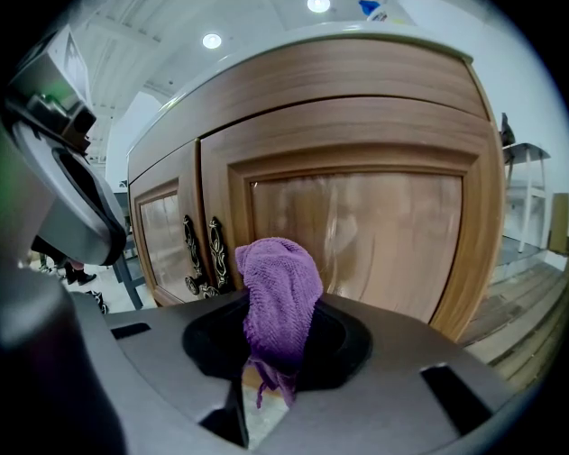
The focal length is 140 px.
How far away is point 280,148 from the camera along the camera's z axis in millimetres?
86

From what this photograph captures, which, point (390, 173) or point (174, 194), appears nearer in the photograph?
point (390, 173)

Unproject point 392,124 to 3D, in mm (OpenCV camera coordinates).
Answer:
(70, -65, 60)

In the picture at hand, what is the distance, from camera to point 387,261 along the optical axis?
0.09 meters

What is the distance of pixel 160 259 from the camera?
190mm

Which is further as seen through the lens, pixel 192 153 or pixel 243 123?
pixel 192 153

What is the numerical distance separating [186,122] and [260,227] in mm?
150

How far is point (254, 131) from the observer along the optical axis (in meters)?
0.09

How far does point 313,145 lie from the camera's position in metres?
0.08

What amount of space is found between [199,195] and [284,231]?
0.297ft

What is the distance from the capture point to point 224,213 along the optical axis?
0.11 metres

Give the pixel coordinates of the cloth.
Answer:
(279, 298)

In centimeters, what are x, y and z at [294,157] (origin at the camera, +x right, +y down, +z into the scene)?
(0.7, -4.8, 8.7)

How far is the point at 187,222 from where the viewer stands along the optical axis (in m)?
0.12

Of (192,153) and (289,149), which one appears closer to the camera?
(289,149)

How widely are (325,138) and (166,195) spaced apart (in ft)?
0.66

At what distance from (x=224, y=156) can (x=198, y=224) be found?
72 mm

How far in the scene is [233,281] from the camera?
4.93 inches
